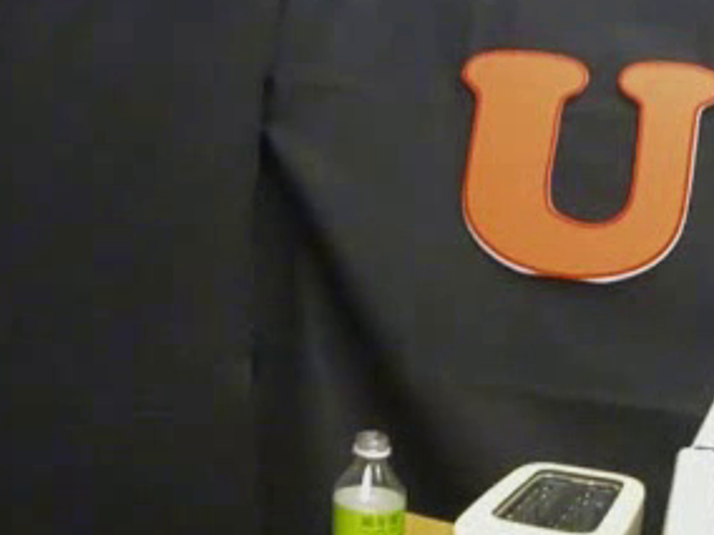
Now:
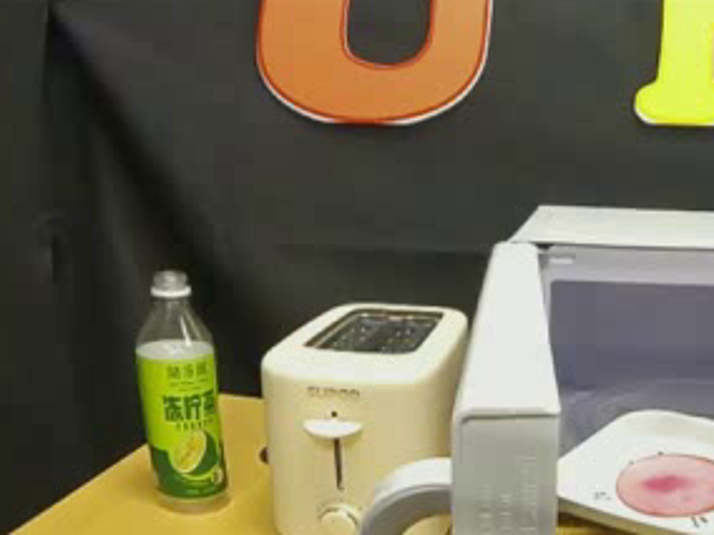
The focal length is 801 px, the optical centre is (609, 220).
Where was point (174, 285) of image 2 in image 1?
[374, 444]
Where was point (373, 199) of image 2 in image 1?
[570, 353]
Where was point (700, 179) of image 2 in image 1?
out of view
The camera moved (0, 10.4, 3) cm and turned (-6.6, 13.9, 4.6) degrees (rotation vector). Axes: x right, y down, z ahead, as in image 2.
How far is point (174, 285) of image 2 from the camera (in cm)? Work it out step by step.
In image 1: (374, 444)
Lens distortion: too large to triangulate
Estimated depth ≈ 50.6 cm
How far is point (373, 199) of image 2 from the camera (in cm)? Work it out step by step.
In image 1: (570, 353)
Lens distortion: too large to triangulate
Estimated depth ≈ 86.9 cm
